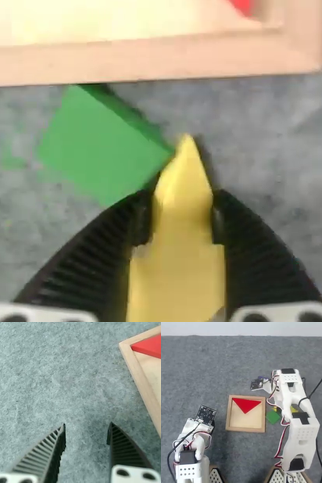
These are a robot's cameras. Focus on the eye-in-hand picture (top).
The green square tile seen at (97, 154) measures 4 centimetres across.
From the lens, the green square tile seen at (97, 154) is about 12 centimetres away.
